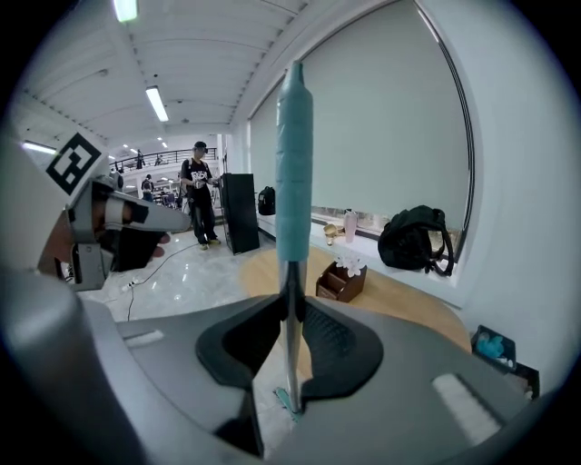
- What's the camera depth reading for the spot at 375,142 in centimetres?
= 81
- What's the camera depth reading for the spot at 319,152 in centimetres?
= 128
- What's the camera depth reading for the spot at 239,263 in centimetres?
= 153
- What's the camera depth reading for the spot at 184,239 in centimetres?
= 240
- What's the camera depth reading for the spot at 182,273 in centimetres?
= 129
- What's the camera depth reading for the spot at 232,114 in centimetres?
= 273
